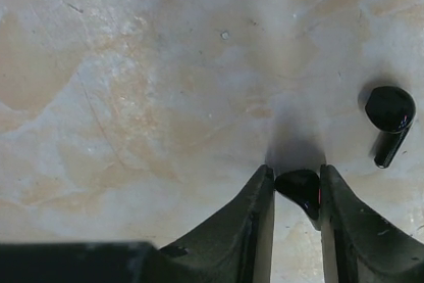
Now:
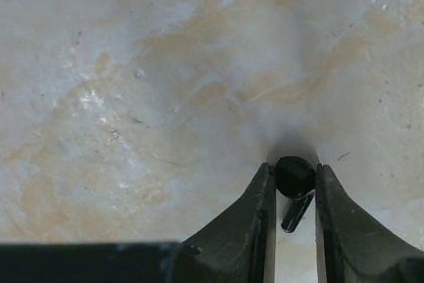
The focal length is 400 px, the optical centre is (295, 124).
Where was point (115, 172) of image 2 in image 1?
[217, 78]
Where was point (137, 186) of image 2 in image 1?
[237, 97]
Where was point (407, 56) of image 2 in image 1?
out of view
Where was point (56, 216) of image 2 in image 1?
[144, 119]
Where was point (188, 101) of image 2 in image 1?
[314, 6]
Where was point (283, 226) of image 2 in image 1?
[384, 158]
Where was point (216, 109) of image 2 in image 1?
[343, 20]
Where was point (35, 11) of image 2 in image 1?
out of view
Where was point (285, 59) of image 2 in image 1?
out of view
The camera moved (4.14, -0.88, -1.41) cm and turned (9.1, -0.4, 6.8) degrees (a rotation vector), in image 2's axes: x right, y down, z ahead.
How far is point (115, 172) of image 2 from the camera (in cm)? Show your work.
Same point in image 1: (217, 78)
Lens distortion: small
Corrected for the turn = (217, 78) rotated by (-9.1, 0.4, -6.8) degrees = (219, 151)
Shift in x = 219 - 115 = 104 px
Pixels from centre = 219 - 295 = -76 px
Depth = (focal length × move right - pixels from centre × move ahead) / shift = (400 × 4.14 - (-76) × (-1.41)) / 104 = (1656 - 107.16) / 104 = 1548.84 / 104 = 14.9 cm
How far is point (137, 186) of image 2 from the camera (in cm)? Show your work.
Same point in image 1: (237, 97)
Lens distortion: small
Corrected for the turn = (237, 97) rotated by (-9.1, 0.4, -6.8) degrees = (241, 167)
Shift in x = 241 - 137 = 104 px
Pixels from centre = 241 - 295 = -54 px
Depth = (focal length × move right - pixels from centre × move ahead) / shift = (400 × 4.14 - (-54) × (-1.41)) / 104 = (1656 - 76.14) / 104 = 1579.86 / 104 = 15.2 cm
